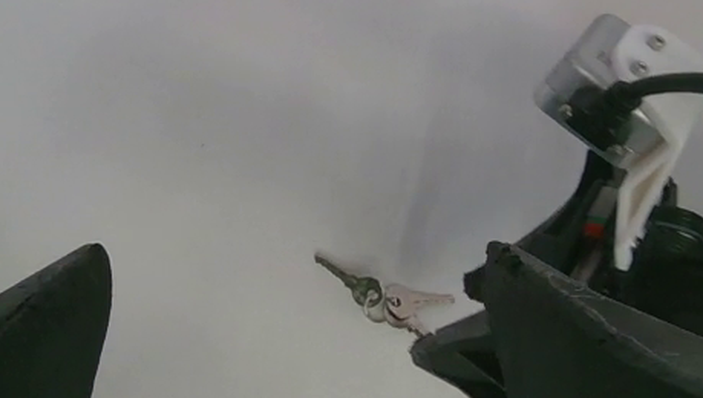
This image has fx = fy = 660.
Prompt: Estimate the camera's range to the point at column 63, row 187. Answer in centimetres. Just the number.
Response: 34.9

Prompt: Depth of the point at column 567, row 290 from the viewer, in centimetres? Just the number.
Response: 11.6

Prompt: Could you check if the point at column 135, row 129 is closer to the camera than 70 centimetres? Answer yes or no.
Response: yes

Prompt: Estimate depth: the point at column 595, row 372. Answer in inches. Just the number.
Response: 3.8

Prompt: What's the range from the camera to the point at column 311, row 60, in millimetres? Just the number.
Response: 413

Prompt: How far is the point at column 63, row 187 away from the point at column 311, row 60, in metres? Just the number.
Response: 0.168

